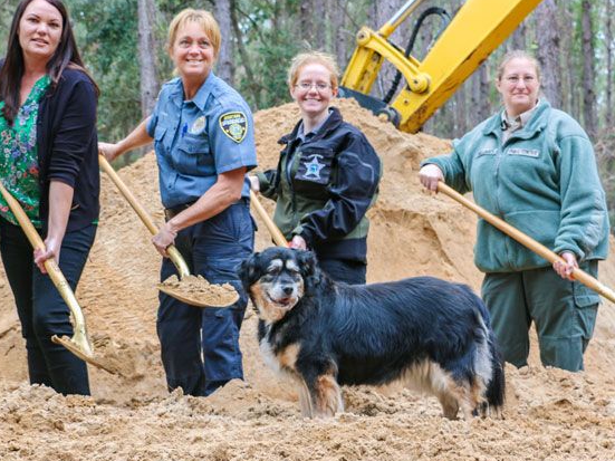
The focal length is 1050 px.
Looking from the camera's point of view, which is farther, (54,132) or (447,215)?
(447,215)

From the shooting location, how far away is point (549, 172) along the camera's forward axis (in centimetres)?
556

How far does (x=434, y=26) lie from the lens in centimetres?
3329

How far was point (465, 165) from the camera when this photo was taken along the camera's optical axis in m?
6.05

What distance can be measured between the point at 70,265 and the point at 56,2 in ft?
4.01

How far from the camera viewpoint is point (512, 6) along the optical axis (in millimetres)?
8128

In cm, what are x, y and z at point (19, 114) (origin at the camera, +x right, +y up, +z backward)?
(-135, 54, -485)

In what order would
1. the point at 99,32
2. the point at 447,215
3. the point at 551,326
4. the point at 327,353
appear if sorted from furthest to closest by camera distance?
the point at 99,32, the point at 447,215, the point at 551,326, the point at 327,353

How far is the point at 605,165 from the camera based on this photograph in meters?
17.9

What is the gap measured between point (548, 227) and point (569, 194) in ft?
0.76

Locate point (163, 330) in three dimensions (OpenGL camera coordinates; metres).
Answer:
(-0.72, -0.50, -5.23)

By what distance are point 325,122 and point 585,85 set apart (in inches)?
945

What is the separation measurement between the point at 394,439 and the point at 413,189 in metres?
4.65

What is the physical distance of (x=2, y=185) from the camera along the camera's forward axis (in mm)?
4875

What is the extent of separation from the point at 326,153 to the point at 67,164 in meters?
1.25

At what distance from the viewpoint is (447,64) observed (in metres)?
8.54

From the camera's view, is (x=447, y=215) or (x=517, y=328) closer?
(x=517, y=328)

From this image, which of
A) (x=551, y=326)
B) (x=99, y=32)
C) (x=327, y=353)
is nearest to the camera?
(x=327, y=353)

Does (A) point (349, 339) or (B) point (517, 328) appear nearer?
(A) point (349, 339)

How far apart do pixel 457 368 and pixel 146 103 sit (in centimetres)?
1336

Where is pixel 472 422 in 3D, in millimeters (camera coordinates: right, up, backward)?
(679, -792, -4396)

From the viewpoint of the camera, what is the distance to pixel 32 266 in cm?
496

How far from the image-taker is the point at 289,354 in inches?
182
